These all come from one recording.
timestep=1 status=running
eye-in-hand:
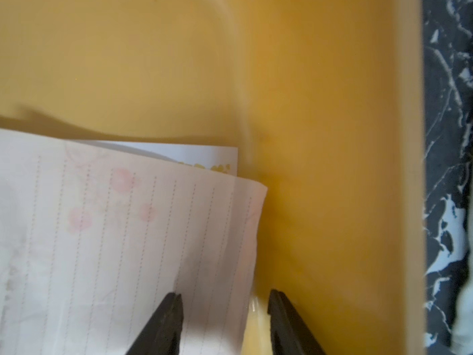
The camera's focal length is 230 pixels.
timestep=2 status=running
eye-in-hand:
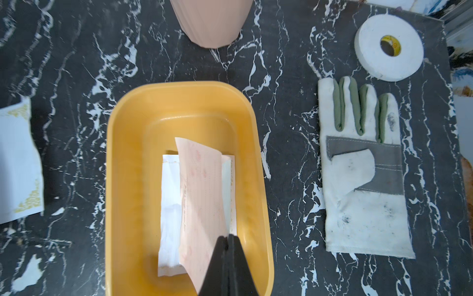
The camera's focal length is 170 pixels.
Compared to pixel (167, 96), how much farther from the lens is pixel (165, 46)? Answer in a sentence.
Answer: The depth gap between pixel (167, 96) and the farther pixel (165, 46) is 66 mm.
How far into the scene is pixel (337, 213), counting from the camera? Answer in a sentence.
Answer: The camera's distance to pixel (337, 213) comes out to 245 mm.
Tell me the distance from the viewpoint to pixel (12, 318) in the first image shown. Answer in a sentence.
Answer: Pixel (12, 318) in the first image shown sits 79 mm from the camera.
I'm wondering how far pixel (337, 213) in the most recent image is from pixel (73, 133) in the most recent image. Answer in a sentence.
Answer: From pixel (73, 133) in the most recent image to pixel (337, 213) in the most recent image it is 399 mm.
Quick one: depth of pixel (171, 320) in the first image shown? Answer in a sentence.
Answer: Pixel (171, 320) in the first image shown appears at a camera distance of 74 mm.
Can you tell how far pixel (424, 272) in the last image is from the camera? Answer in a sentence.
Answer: Relative to the camera, pixel (424, 272) in the last image sits at a depth of 251 mm.
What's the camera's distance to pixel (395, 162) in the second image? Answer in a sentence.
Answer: Pixel (395, 162) in the second image appears at a camera distance of 265 mm.
